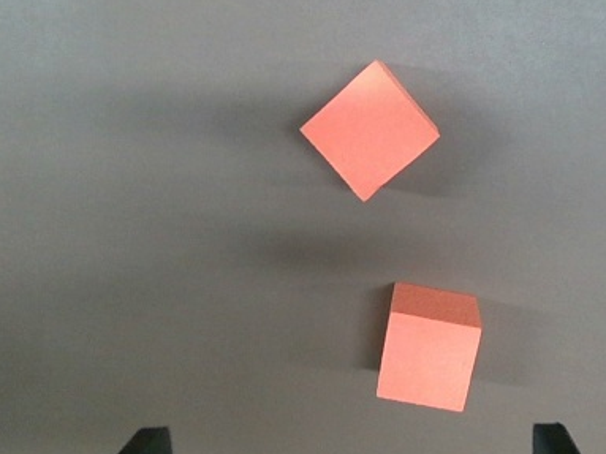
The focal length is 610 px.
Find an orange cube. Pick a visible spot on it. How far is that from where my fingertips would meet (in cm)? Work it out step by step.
Where the fingertips would meet: at (353, 434), depth ~ 16.4 cm
Orange cube: at (434, 326), depth ~ 39.1 cm
Ahead = object depth - fingertip depth = 39.1 - 16.4 = 22.7 cm
Right of the fingertips ~ 3.7 cm
Down from the fingertips ~ 1.4 cm
Total distance = sqrt(ahead**2 + right**2 + down**2) = sqrt(22.7**2 + 3.7**2 + 1.4**2) = 23.0 cm
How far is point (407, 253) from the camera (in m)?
0.442
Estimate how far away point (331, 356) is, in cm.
46.5
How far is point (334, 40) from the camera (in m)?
0.410
